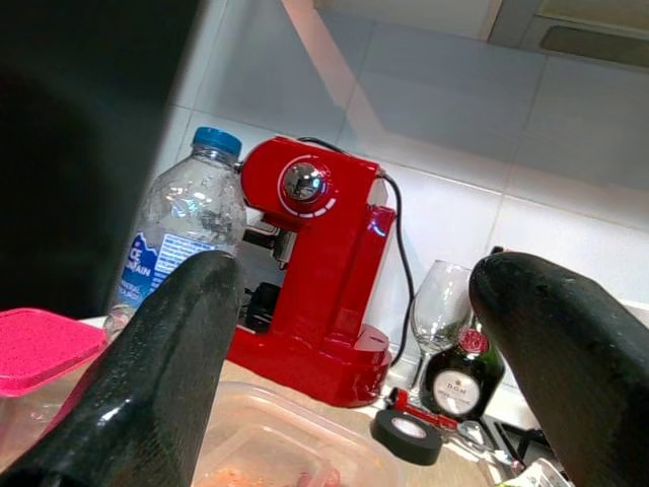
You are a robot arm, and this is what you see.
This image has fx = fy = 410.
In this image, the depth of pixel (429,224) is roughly 0.670 metres.
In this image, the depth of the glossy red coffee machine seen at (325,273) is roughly 0.479 metres.
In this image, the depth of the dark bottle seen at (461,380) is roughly 0.522 metres.
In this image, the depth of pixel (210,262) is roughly 0.087 metres.
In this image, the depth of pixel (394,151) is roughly 0.694 metres.
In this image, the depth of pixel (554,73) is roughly 0.645 metres.
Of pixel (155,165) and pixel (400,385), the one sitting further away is pixel (155,165).
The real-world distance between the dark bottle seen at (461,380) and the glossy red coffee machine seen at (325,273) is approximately 0.230 metres.
